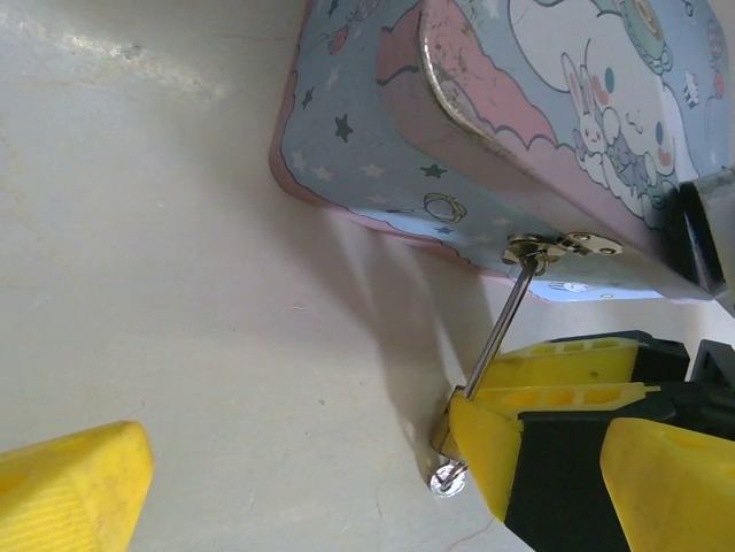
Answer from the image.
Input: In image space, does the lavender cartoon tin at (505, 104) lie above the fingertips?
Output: Yes
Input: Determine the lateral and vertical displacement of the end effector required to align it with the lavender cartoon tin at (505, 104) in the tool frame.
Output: Right by 3.0 cm, up by 6.3 cm
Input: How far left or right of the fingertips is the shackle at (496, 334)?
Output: Right by 4.5 cm
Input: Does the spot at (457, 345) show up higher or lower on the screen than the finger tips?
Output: Higher
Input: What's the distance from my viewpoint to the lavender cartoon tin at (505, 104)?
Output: 10.2 cm
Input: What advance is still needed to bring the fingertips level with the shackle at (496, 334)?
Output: 7.1 cm
